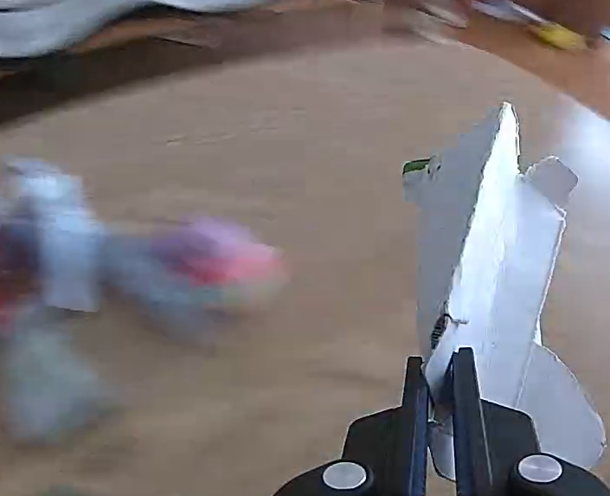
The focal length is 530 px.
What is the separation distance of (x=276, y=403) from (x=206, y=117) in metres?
0.301

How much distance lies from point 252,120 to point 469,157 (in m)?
0.368

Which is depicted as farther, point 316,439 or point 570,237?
point 570,237

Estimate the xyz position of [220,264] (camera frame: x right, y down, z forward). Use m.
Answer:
(-0.050, 0.009, 0.307)

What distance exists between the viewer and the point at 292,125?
0.481 meters

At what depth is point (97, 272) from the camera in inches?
13.70

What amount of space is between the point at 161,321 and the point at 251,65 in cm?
34.9

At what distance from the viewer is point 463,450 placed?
0.084 metres

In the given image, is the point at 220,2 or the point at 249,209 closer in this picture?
the point at 249,209

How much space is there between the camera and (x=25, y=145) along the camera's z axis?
1.505 ft

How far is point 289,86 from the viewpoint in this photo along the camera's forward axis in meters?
0.536

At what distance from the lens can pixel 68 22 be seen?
96.8 centimetres

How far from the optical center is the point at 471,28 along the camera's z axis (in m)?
1.903

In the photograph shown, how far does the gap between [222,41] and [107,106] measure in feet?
4.352

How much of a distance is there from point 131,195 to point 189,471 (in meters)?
0.230

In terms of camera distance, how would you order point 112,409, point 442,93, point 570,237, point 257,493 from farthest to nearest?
point 442,93, point 570,237, point 112,409, point 257,493

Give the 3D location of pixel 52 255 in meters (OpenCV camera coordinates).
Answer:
(-0.164, 0.005, 0.315)

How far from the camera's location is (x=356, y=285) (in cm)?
34.4

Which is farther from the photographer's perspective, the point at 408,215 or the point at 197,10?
the point at 197,10

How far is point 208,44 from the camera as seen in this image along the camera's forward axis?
1685 mm

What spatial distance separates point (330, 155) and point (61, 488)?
12.96 inches

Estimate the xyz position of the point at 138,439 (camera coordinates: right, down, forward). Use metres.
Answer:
(-0.094, 0.100, 0.265)

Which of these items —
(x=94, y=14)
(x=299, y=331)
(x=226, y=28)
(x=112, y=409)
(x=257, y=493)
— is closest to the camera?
(x=257, y=493)
